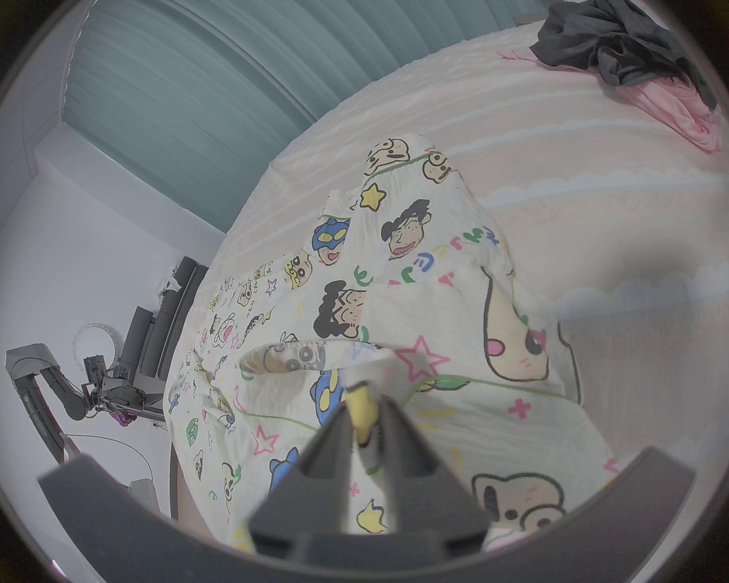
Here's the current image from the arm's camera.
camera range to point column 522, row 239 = 0.10 metres
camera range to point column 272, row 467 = 0.10 metres
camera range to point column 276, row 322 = 0.20 metres
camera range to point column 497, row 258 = 0.08 metres
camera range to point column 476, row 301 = 0.07 metres
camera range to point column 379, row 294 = 0.11 metres
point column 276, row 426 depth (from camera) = 0.13 metres
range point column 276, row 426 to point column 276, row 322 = 0.10 metres
